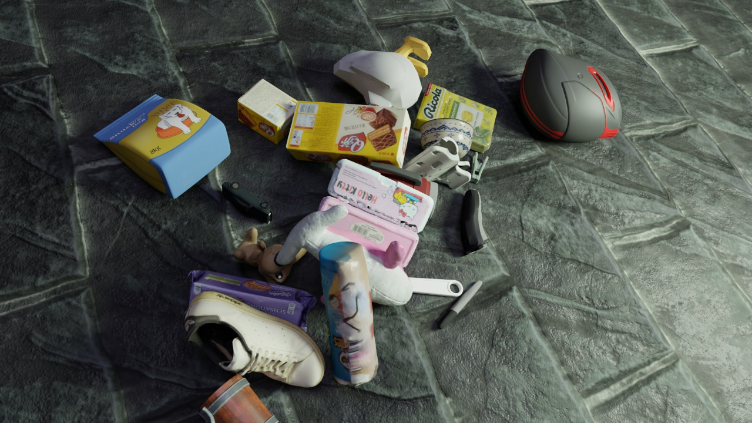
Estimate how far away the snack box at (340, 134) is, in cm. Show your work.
Edges: (289, 130), (408, 139)
Real span across the line of sight ≈ 23.8 cm
Span in pixels = √((408 - 289)² + (139 - 130)²) = 119 px
Focal length ≈ 540 px
Depth = focal length × real span / span in pixels = 540 × 23.8 / 119 = 108.0 cm
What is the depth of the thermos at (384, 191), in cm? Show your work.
Edges: (333, 172), (430, 215)
Real span across the line of sight ≈ 21.1 cm
Span in pixels = √((430 - 333)² + (215 - 172)²) = 106 px
Depth = focal length × real span / span in pixels = 540 × 21.1 / 106 = 107.5 cm
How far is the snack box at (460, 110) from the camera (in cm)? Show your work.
Edges: (420, 104), (493, 131)
Real span across the line of sight ≈ 17.9 cm
Span in pixels = √((493 - 420)² + (131 - 104)²) = 78 px
Depth = focal length × real span / span in pixels = 540 × 17.9 / 78 = 123.9 cm
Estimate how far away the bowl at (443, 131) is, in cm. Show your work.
Edges: (421, 138), (472, 138)
Real span across the line of sight ≈ 11.0 cm
Span in pixels = 472 - 421 = 51 px
Depth = focal length × real span / span in pixels = 540 × 11.0 / 51 = 116.5 cm
